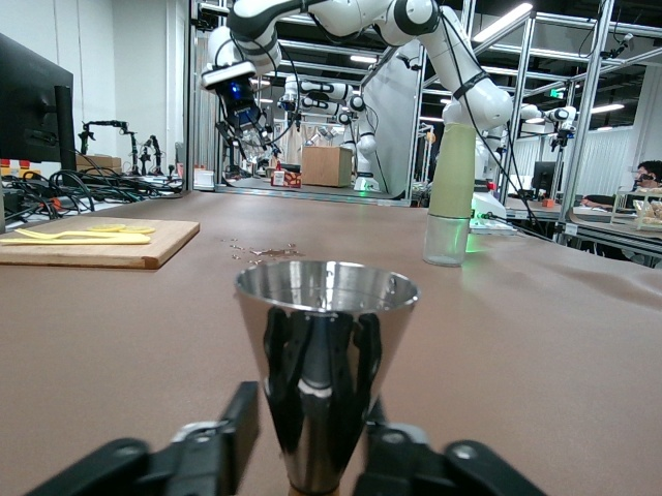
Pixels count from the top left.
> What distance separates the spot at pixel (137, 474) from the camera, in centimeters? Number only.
10.3
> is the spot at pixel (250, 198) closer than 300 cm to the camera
yes
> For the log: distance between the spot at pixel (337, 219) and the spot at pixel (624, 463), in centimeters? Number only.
102.1
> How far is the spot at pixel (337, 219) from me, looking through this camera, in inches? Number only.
47.4
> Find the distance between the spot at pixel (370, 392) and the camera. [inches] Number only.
3.7
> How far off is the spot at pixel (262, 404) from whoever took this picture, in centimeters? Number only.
24.6
